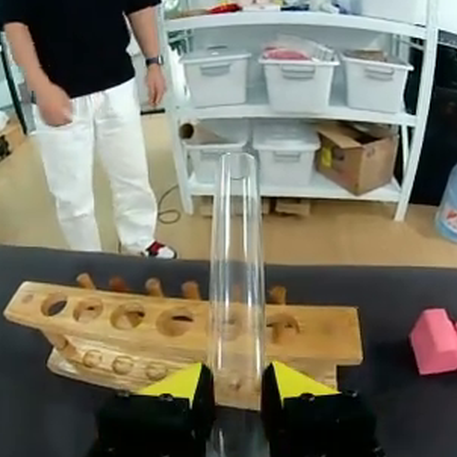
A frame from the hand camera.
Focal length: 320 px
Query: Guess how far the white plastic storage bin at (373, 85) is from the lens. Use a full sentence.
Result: Seen from the camera, the white plastic storage bin at (373, 85) lies at a depth of 1.112 m.
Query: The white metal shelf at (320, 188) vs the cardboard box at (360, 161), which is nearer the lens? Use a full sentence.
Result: Of the white metal shelf at (320, 188) and the cardboard box at (360, 161), the shallower in depth is the cardboard box.
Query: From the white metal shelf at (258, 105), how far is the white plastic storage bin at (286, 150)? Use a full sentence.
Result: Going straight from the white metal shelf at (258, 105) to the white plastic storage bin at (286, 150) covers 0.252 m.
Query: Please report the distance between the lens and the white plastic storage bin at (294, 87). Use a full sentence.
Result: The camera sees the white plastic storage bin at (294, 87) at a depth of 1.100 m.
